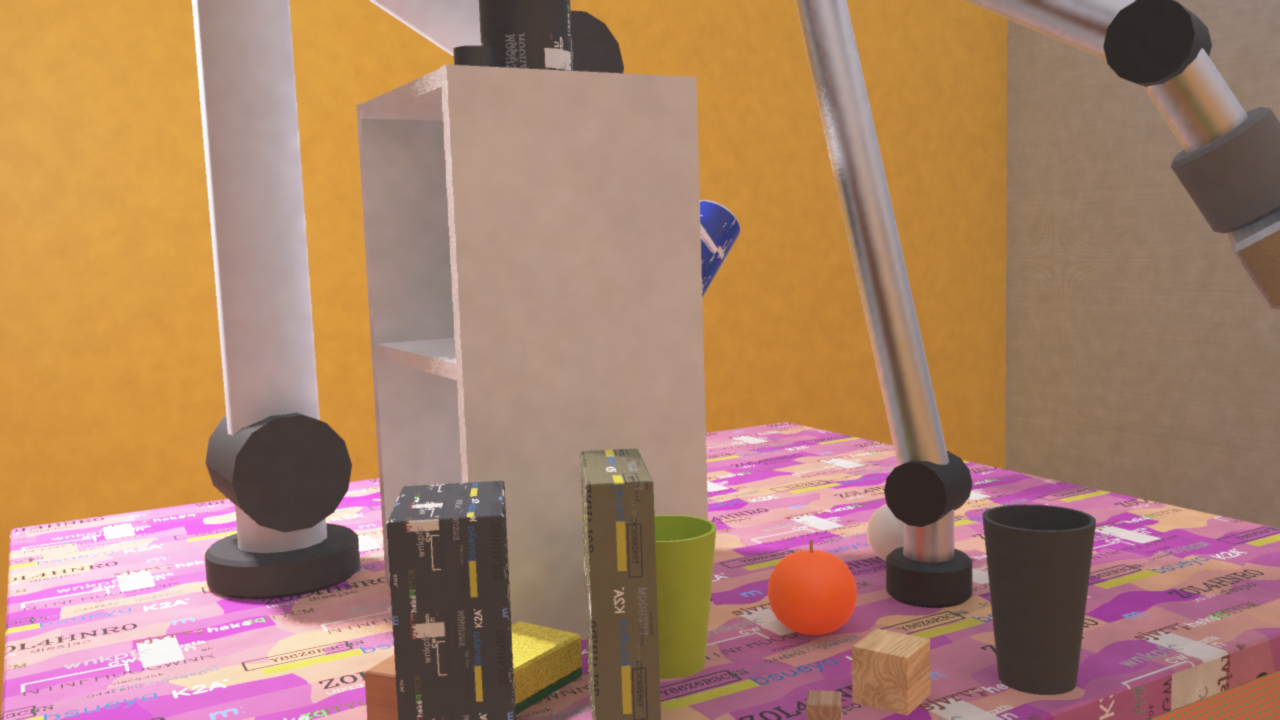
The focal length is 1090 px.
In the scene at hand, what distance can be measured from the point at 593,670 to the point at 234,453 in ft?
1.53

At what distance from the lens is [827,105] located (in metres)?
0.91

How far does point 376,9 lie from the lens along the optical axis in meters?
3.34

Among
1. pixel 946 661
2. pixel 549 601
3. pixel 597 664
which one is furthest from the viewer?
pixel 549 601

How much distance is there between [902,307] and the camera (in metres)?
0.89

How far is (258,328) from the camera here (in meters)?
0.97

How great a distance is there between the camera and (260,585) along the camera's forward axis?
96.4 cm

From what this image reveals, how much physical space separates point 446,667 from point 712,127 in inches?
142.50

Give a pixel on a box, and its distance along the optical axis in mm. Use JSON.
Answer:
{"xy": [620, 585], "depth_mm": 632}

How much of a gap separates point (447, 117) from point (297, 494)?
15.74 inches

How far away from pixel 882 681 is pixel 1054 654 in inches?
4.56

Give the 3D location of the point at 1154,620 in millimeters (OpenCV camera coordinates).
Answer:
(399, 202, 846)

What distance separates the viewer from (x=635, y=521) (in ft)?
2.06

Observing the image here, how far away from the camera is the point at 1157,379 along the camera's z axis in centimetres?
437.6

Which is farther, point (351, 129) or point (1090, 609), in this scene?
point (351, 129)

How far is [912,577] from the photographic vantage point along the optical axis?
890 mm

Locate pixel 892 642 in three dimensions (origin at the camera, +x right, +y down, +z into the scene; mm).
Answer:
(166, 186, 718)
